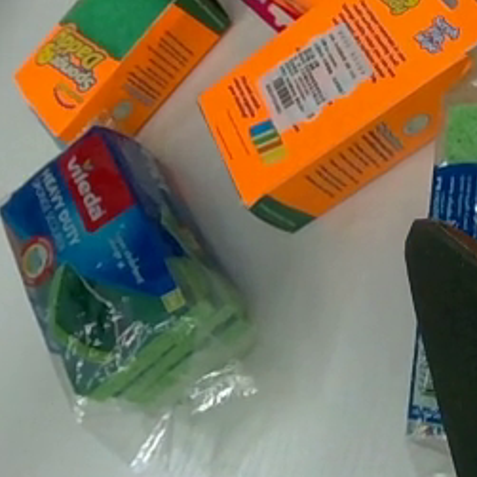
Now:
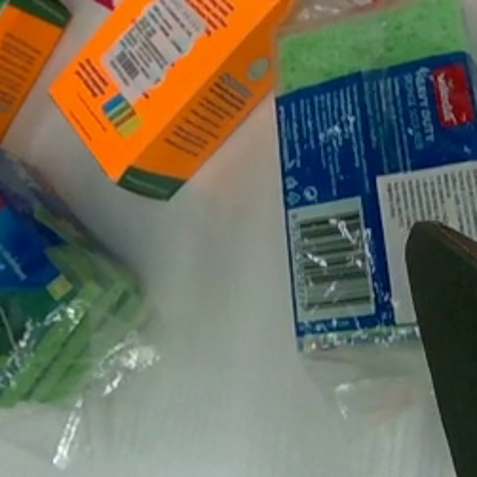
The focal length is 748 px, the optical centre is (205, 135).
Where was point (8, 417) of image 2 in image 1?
[96, 410]
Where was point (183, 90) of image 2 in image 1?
[335, 131]
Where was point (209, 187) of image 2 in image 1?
[339, 230]
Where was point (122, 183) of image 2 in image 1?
[254, 209]
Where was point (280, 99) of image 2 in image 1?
[439, 169]
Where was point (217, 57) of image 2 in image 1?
[378, 107]
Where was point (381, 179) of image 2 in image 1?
out of view
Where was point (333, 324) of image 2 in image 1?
hidden
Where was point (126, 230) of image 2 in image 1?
[244, 252]
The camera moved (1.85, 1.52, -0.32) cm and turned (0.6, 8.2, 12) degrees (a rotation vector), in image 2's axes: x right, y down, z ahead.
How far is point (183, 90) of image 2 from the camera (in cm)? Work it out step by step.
Match in image 1: (335, 131)
Lens distortion: small
Without the rotation = (335, 131) rotated by (-0.6, -8.2, -12) degrees = (225, 123)
Parallax in x = 225 − 183 = 42 px
Pixels from centre = 225 − 205 = 20 px
Depth = (focal length × move right − pixels from centre × move ahead) ÷ parallax = (748 × 1.85 − 20 × (-0.32)) ÷ 42 = (1383.8 − (-6.4)) ÷ 42 = 1390.2 ÷ 42 = 33.1 cm
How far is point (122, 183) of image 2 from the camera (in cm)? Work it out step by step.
Match in image 1: (254, 209)
Lens distortion: small
Without the rotation = (254, 209) rotated by (-0.6, -8.2, -12) degrees = (163, 216)
Parallax in x = 163 − 122 = 41 px
Pixels from centre = 163 − 205 = -42 px
Depth = (focal length × move right − pixels from centre × move ahead) ÷ parallax = (748 × 1.85 − (-42) × (-0.32)) ÷ 41 = (1383.8 − 13.44) ÷ 41 = 1370.36 ÷ 41 = 33.4 cm
